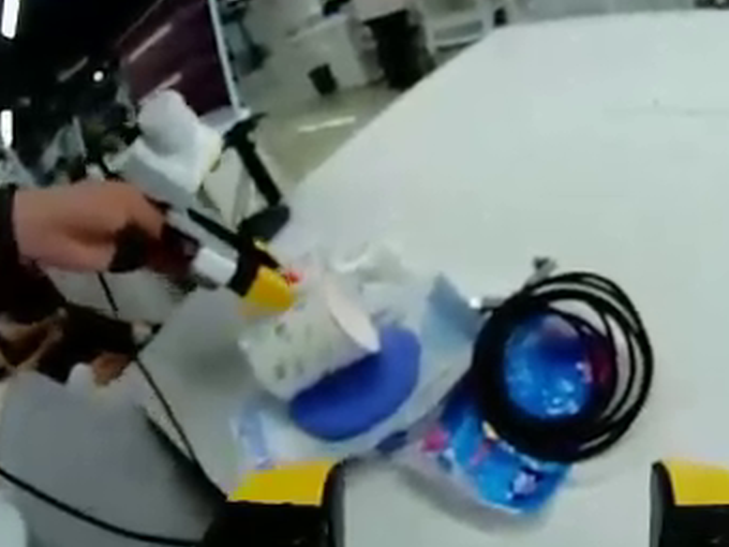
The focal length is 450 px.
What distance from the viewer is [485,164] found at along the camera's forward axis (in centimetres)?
50.5

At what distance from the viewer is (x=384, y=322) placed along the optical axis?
1.184 ft

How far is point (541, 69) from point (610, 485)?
27.86 inches

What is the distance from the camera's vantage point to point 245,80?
4.552m

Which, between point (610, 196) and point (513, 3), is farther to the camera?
point (513, 3)

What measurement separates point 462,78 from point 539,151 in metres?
0.417

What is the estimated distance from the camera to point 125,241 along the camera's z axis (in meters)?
0.323

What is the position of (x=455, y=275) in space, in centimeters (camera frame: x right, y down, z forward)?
(7.7, 0.2, 37.7)

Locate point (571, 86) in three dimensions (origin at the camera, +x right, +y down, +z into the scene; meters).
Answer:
(0.294, -0.281, 0.583)

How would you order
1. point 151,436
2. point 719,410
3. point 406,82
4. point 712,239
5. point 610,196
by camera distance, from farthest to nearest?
point 406,82 → point 151,436 → point 610,196 → point 712,239 → point 719,410

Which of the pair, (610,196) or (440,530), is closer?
(440,530)

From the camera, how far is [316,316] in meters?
0.300

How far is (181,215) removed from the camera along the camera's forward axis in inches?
12.91

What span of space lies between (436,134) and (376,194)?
0.156 meters

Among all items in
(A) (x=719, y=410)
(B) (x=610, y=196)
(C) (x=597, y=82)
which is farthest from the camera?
(C) (x=597, y=82)

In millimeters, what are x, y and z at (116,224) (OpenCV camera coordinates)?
(-189, -34, 305)

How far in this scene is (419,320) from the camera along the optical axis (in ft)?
1.127

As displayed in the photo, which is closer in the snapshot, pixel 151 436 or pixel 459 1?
pixel 151 436

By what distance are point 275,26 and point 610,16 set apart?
168.61 inches

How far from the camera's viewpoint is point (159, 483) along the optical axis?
14.06 inches

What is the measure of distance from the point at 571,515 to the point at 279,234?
1.616 feet

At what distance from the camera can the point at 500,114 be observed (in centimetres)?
59.8

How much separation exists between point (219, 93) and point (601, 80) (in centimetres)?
55.6
